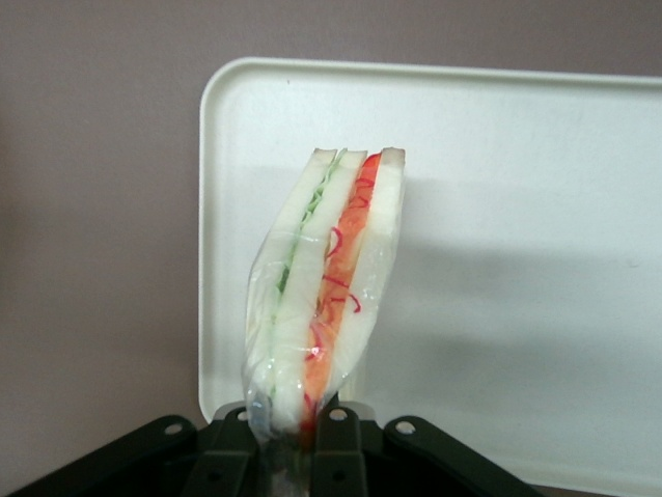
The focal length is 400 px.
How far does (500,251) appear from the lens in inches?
10.32

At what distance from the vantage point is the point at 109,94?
277 mm

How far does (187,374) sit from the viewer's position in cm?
30.8

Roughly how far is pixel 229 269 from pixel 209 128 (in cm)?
9.6

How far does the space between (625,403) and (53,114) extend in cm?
44.4

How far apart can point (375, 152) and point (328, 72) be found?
0.06 m

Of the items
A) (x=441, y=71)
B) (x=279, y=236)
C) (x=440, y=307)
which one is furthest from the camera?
(x=440, y=307)

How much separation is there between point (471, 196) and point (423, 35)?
10.3cm

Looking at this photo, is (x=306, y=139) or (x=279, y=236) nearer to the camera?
(x=279, y=236)

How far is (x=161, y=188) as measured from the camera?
284 mm

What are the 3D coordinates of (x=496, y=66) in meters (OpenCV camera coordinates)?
(0.101, -0.111, 0.245)

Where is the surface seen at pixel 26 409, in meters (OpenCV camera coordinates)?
(-0.252, 0.133, 0.331)

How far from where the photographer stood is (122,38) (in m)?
0.27

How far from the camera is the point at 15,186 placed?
0.30 meters

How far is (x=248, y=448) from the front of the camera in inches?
3.94

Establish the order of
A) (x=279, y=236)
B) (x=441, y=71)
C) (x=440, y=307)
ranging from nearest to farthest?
(x=279, y=236) → (x=441, y=71) → (x=440, y=307)

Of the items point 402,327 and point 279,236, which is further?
point 402,327

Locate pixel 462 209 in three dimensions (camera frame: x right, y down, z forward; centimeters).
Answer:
(8.5, -2.5, 26.0)

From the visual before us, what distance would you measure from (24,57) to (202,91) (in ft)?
0.42

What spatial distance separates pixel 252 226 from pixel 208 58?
0.11m

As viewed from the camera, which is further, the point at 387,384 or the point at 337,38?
the point at 387,384

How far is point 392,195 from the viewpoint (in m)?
0.16

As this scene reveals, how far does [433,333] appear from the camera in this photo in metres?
0.28
